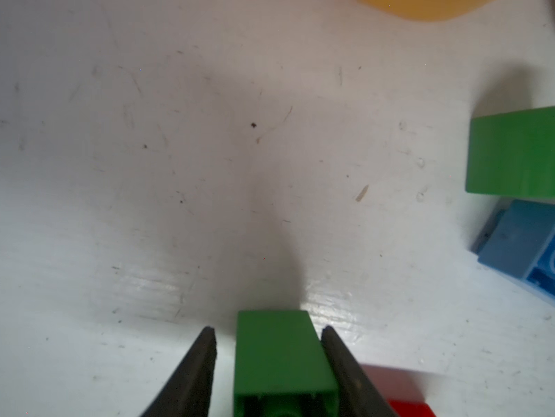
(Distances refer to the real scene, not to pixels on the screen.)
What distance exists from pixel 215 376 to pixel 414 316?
10.2 centimetres

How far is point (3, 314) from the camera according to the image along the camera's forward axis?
94mm

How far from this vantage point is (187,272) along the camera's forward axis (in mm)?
103

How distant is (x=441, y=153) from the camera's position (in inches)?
4.23

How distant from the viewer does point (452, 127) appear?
0.11 metres

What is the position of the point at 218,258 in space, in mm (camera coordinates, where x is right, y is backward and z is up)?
(-26, -104, -21)

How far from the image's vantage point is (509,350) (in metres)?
0.13

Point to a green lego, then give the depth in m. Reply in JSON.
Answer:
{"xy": [277, 353], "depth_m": 0.082}

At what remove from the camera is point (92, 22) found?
81 millimetres

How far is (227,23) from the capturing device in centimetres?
8.7

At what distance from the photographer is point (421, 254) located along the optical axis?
115mm

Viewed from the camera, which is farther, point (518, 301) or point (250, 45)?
point (518, 301)

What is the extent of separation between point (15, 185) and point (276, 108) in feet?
0.35

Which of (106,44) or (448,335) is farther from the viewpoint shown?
(448,335)

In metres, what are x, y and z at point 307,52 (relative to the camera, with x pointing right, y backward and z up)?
(0.012, -0.092, 0.058)

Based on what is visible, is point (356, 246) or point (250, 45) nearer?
point (250, 45)

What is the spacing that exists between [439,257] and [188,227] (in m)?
0.12

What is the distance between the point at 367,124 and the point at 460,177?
0.05m
